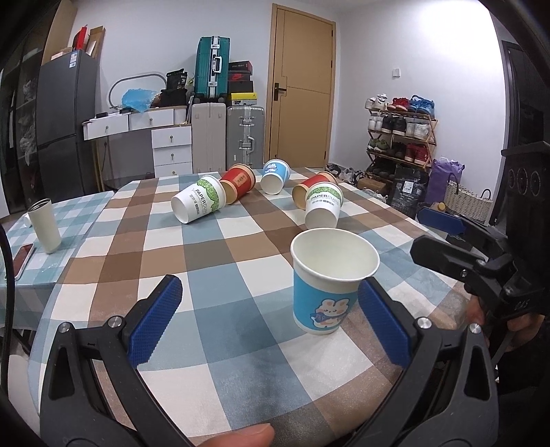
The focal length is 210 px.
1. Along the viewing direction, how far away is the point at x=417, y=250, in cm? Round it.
11 centimeters
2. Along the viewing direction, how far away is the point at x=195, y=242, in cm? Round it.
31 centimeters
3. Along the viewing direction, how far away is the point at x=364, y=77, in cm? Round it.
200 centimeters
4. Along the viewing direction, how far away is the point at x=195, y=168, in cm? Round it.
175 centimeters
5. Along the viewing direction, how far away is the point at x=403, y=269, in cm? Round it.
26 centimeters
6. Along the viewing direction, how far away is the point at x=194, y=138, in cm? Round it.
163 centimeters
